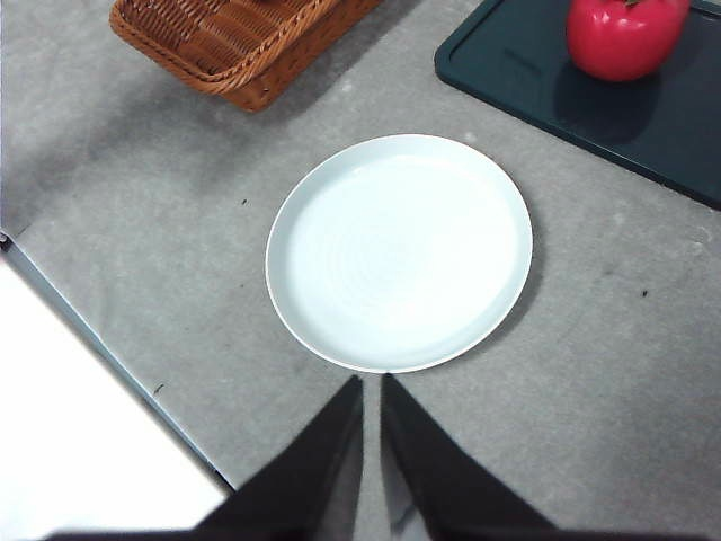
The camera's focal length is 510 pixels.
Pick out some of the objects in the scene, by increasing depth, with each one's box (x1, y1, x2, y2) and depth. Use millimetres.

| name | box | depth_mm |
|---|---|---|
| dark green tray | [436, 0, 721, 209] | 362 |
| white plate | [266, 135, 532, 372] | 366 |
| brown wicker basket | [110, 0, 381, 112] | 491 |

